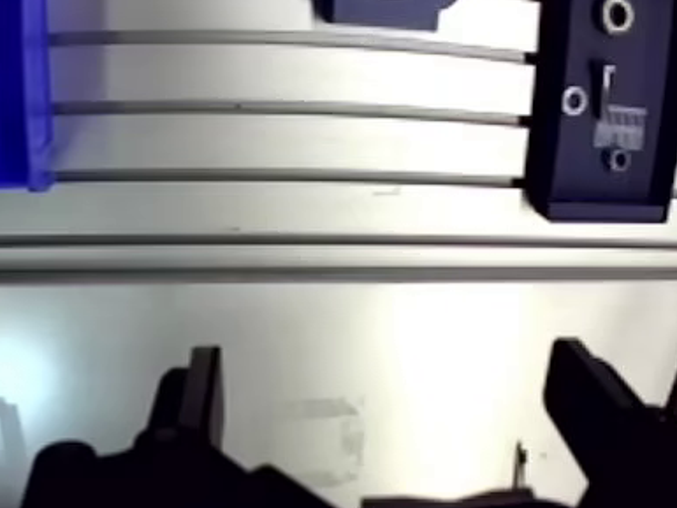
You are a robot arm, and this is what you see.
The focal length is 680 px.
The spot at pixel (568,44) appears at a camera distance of 461 mm.
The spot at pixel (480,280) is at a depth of 547 mm.
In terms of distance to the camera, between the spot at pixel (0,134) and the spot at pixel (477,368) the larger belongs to the spot at pixel (477,368).
